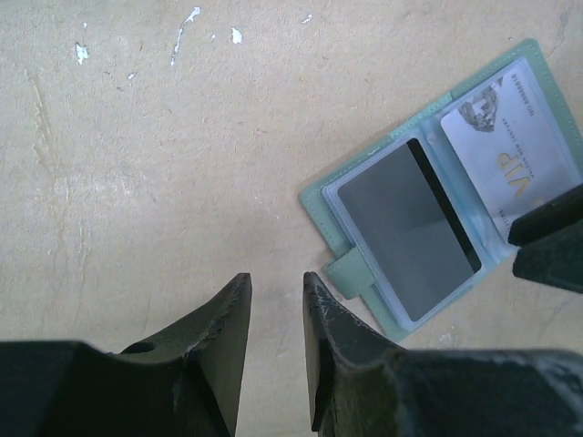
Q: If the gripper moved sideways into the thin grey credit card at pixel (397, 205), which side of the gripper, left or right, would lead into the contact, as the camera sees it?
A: right
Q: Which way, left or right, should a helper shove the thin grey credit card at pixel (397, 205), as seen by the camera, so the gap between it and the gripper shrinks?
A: left
